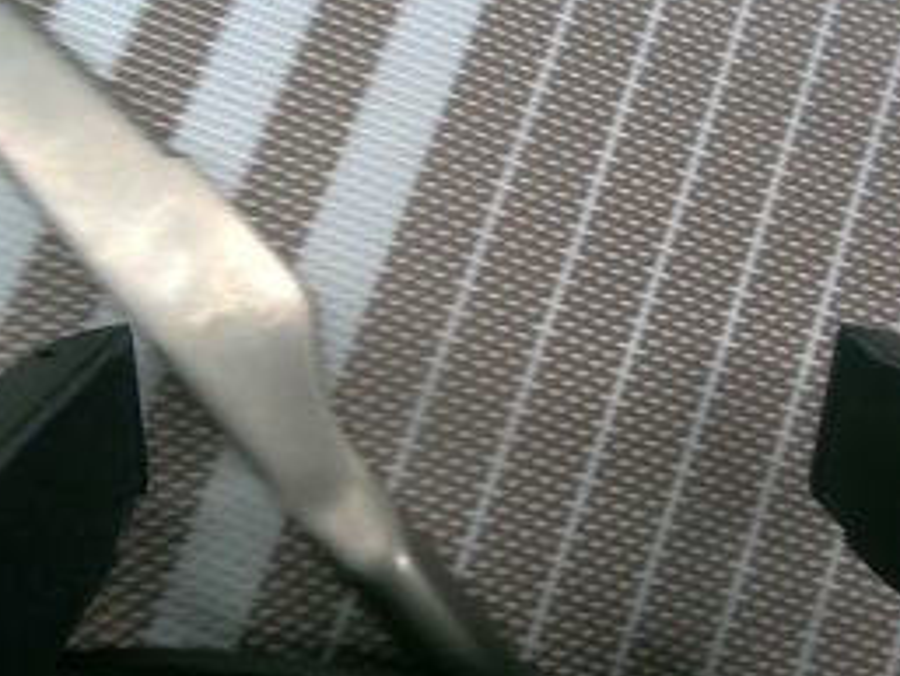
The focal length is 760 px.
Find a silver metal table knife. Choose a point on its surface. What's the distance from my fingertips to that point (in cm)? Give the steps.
Where the fingertips would meet: pixel (465, 355), depth ≈ 11.2 cm
Silver metal table knife: pixel (208, 292), depth ≈ 10.5 cm
Forward = object depth − fingertip depth = 10.5 − 11.2 = -0.7 cm
Right of the fingertips ≈ -3.6 cm
Down from the fingertips ≈ -0.9 cm
Straight-line distance = √(forward² + right² + down²) = √((-0.7)² + (-3.6)² + (-0.9)²) = 3.8 cm
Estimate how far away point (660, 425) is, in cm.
10.8
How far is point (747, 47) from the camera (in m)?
0.116
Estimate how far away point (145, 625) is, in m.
0.100
